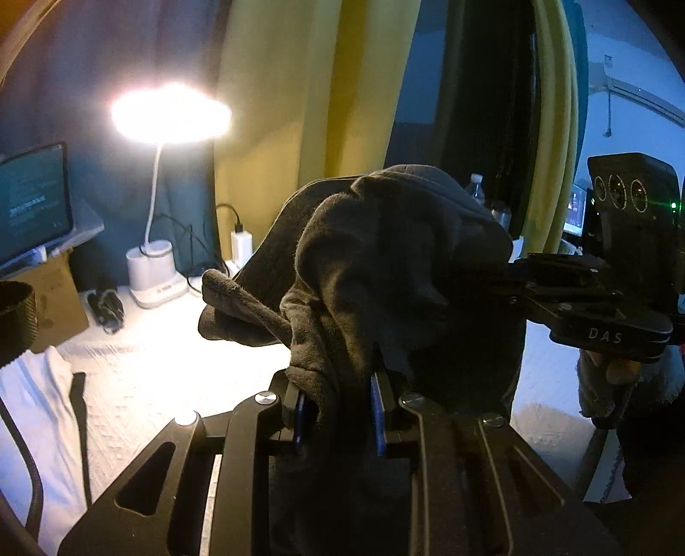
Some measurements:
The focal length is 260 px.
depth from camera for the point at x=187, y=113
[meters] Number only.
0.216

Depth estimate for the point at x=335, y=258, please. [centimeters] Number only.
11.0

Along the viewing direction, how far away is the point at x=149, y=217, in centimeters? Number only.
32.3

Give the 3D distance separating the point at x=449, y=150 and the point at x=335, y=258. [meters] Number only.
1.064

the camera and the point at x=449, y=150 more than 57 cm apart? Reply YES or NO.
YES

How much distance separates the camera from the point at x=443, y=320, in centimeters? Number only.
14.2

